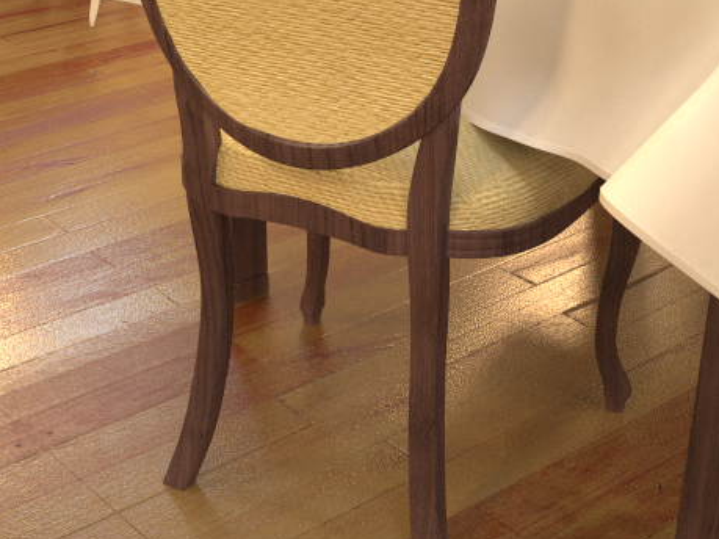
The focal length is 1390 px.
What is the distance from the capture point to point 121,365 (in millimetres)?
2033

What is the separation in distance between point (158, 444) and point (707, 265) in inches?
35.2

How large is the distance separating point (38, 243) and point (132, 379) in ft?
1.66

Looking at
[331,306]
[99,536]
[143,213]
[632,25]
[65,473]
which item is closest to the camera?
[632,25]

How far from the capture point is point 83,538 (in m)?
1.67

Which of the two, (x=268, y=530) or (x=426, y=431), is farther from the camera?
(x=268, y=530)

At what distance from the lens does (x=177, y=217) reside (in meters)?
2.50

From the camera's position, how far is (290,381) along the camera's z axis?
78.8 inches

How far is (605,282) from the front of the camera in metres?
1.85

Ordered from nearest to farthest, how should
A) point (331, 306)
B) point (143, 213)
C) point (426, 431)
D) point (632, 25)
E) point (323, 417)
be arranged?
point (632, 25) < point (426, 431) < point (323, 417) < point (331, 306) < point (143, 213)

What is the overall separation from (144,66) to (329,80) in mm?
1905

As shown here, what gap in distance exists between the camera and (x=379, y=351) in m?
2.08

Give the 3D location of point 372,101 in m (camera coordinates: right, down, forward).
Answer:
(0.01, -0.17, 1.41)

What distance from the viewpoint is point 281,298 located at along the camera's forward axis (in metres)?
2.23

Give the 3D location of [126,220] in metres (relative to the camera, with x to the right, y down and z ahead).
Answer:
(-0.42, -0.09, 2.49)

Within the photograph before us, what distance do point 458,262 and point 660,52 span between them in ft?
3.33

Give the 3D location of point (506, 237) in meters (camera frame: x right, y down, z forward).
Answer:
(0.16, -0.03, 1.50)

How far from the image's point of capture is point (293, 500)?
1745mm

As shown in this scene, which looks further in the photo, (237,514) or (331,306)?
(331,306)

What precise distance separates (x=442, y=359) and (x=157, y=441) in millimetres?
499

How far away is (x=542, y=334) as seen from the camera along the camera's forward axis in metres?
2.13

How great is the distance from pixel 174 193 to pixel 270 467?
0.91 m

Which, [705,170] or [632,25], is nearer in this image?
[705,170]
